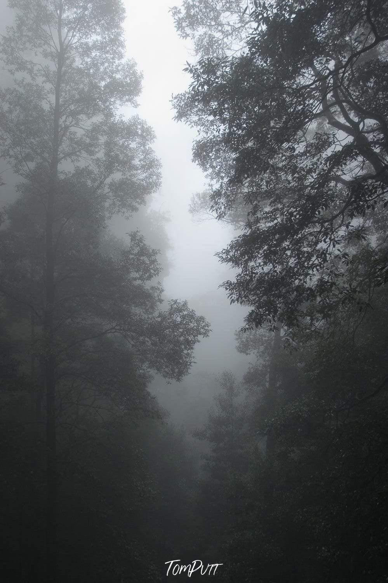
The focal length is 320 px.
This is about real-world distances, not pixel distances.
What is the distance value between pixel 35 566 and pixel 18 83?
13994mm

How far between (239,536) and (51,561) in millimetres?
5527

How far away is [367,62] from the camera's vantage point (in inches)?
268

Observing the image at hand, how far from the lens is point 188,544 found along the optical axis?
12.6 m

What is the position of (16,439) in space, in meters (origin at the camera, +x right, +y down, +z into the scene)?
(-5.90, 4.92, 10.53)

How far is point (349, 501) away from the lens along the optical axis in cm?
588

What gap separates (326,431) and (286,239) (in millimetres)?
4858

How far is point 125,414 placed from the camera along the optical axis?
9734 mm

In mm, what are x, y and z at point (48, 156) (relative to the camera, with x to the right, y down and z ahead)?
(-4524, -4197, 9859)

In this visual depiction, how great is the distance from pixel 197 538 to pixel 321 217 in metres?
13.4

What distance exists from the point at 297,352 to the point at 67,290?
918cm

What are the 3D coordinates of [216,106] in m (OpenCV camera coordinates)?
(0.46, -3.83, 6.57)

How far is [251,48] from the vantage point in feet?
19.3

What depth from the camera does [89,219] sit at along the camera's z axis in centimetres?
1020

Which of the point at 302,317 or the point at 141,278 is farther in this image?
the point at 141,278

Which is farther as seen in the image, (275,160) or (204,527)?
(204,527)

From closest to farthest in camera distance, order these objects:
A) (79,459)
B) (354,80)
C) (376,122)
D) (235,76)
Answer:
(235,76), (354,80), (376,122), (79,459)

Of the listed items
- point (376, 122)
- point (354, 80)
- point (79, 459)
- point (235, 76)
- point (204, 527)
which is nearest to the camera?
point (235, 76)

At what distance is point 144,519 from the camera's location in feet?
43.5

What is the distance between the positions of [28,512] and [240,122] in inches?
489

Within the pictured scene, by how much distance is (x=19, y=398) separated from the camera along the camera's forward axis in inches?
404

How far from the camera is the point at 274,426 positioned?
808 cm
